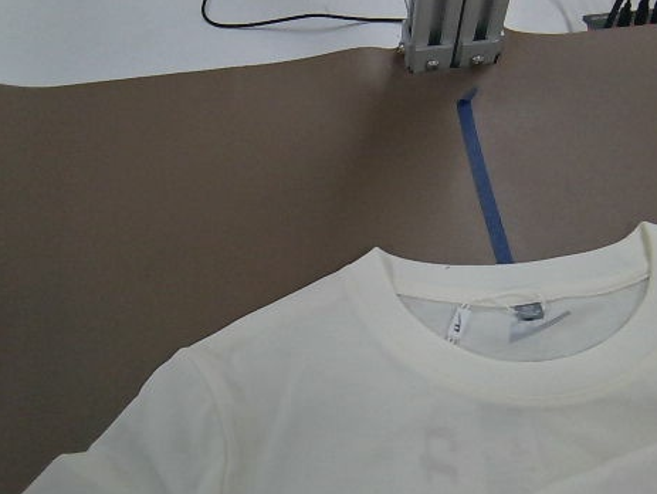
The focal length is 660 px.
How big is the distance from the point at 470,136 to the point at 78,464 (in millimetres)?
321

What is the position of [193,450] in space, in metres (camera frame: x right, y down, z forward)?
(-0.072, 0.109, 0.346)

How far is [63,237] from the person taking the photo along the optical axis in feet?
1.386

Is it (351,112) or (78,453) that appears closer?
(78,453)

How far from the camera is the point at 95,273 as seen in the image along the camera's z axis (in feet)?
1.339

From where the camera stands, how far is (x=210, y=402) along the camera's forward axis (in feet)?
1.180

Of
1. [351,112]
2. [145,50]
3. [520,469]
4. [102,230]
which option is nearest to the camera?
[520,469]

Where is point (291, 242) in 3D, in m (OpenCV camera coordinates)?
(-0.023, -0.003, 0.416)

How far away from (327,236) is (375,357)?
0.087m

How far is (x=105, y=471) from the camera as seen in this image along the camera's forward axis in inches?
13.46

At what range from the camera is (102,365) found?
1.234 feet

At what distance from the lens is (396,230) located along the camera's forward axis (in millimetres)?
419

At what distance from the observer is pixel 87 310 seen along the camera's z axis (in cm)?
39.5

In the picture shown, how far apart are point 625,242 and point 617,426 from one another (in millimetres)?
119

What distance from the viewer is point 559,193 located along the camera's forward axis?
43.0 centimetres

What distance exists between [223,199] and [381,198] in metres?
0.104

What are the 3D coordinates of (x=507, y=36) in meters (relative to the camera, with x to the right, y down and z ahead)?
(0.134, -0.157, 0.502)

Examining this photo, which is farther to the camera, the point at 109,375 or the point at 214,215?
the point at 214,215

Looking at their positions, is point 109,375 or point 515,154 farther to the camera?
point 515,154

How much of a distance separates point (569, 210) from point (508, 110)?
0.090 m

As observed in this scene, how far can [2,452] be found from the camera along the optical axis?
1.155 feet

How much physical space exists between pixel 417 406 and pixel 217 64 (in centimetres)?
42.3

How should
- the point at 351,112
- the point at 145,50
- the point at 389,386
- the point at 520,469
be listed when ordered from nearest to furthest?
the point at 520,469
the point at 389,386
the point at 351,112
the point at 145,50
